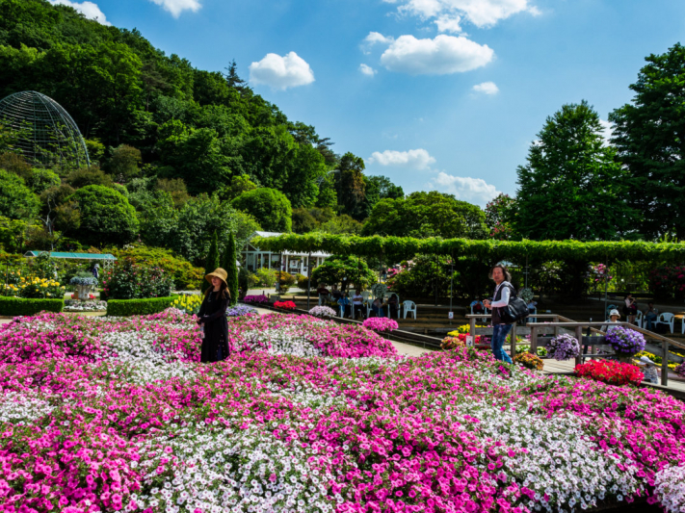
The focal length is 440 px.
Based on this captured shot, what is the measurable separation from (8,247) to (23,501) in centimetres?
3075

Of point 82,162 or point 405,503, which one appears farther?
point 82,162

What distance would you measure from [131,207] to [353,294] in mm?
21172

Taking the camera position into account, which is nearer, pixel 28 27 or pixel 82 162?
pixel 82 162

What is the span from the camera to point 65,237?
2948 cm

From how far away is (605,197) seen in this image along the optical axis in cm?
2328

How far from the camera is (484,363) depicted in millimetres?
6342

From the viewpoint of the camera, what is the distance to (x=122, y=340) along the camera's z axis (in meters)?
7.57

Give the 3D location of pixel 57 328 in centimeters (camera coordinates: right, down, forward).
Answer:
(-485, 123, 736)

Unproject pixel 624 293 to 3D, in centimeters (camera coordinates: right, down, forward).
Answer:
(1520, 197, 2440)

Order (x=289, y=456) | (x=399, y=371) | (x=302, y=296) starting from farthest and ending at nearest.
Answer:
1. (x=302, y=296)
2. (x=399, y=371)
3. (x=289, y=456)

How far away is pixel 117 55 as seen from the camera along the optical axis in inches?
1985

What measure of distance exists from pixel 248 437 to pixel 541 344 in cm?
677

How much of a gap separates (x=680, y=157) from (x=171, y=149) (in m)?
44.8

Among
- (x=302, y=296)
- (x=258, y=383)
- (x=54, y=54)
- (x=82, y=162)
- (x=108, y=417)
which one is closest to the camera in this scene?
(x=108, y=417)

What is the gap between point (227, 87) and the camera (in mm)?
66564

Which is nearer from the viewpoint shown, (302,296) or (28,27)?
(302,296)

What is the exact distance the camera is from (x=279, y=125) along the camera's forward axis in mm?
61297

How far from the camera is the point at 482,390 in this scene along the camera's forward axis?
525cm

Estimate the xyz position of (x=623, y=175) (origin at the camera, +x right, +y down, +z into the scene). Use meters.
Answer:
(14.62, -4.21, 23.55)

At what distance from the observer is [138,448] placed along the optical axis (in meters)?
3.22

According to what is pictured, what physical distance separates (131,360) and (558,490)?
20.2 feet

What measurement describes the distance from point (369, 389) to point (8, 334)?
648cm
